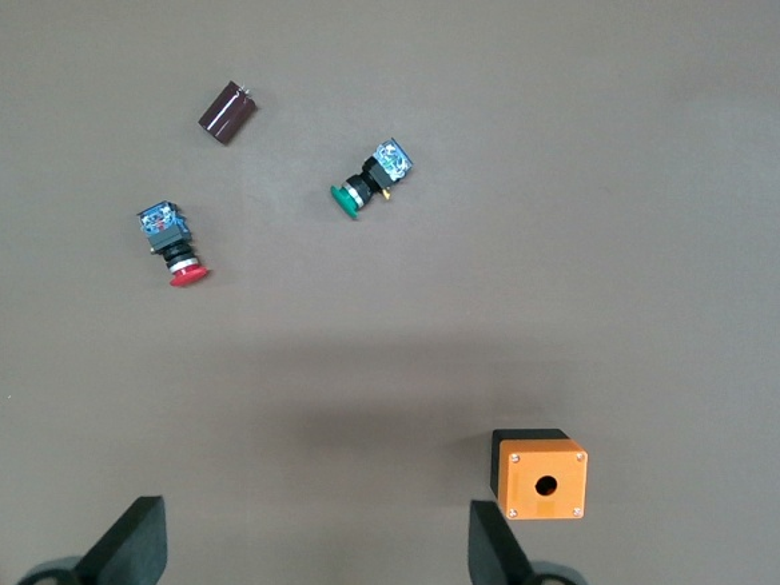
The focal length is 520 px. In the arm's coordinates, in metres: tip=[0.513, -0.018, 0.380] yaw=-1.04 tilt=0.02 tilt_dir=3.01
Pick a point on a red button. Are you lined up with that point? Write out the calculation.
Red button: at (174, 242)
Where the gripper would land: (345, 332)
Offset right in the image ~ -0.167 m
Offset up in the image ~ 0.095 m
Image right, in the arm's axes = (cos(yaw), sin(yaw)) = (cos(-1.04), sin(-1.04)) = (0.506, -0.862)
Image up, in the arm's axes = (-sin(yaw), cos(yaw)) = (0.862, 0.506)
Move = offset right * image right + offset up * image up = -0.167 * (0.506, -0.862) + 0.095 * (0.862, 0.506) = (-0.003, 0.192) m
Goal = tip + move = (0.513, -0.018) + (-0.003, 0.192) = (0.510, 0.174) m
Distance to move = sqrt((-0.003)**2 + 0.192**2) = 0.192 m
Lined up (within 0.02 m)? 0.192 >= 0.02, so no
